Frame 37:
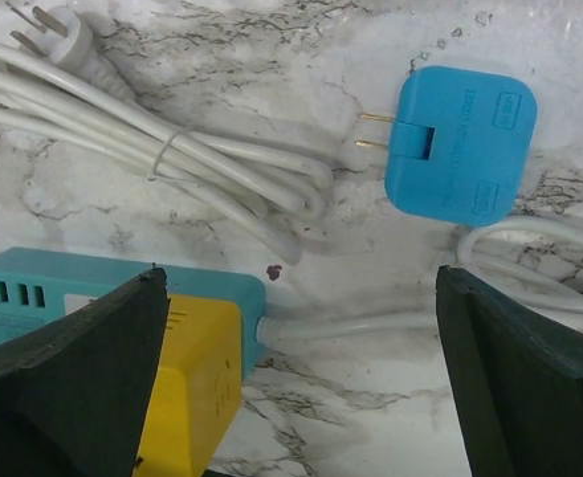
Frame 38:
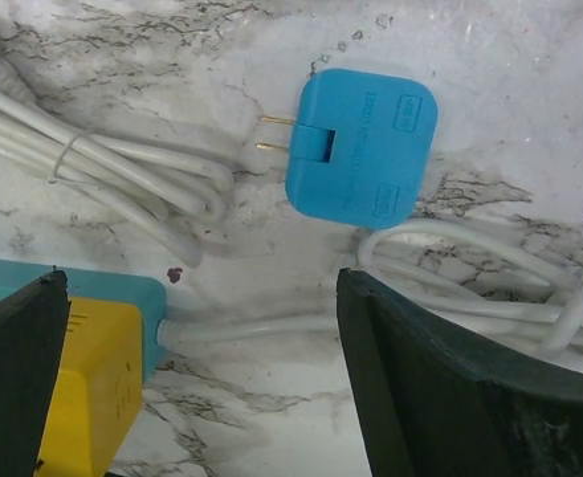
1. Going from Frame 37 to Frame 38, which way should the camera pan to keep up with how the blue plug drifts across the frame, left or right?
left
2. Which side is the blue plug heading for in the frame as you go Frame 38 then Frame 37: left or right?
right
